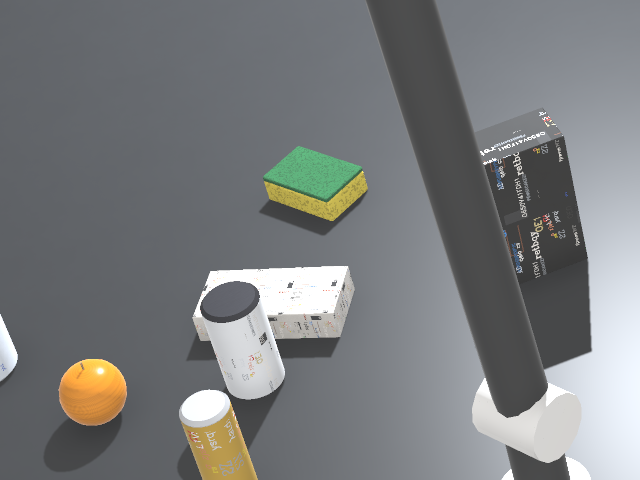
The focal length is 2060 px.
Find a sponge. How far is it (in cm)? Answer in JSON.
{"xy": [315, 183], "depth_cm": 247.7}
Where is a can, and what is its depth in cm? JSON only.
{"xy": [242, 340], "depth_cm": 219.4}
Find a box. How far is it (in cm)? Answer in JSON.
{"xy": [293, 299], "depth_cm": 231.2}
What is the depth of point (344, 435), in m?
2.17
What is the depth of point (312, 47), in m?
2.78
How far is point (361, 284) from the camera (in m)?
2.36
